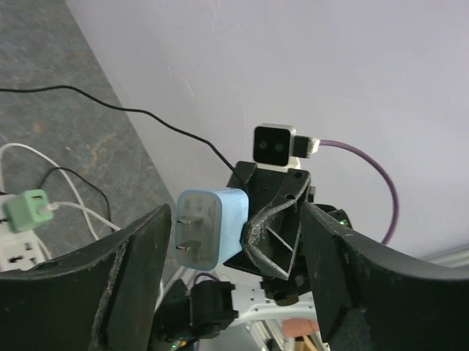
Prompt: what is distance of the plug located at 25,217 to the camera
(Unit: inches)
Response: approximately 13.0 inches

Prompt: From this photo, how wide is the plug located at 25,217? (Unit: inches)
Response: approximately 2.1 inches

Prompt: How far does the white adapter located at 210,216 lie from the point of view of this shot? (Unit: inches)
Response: approximately 6.0 inches

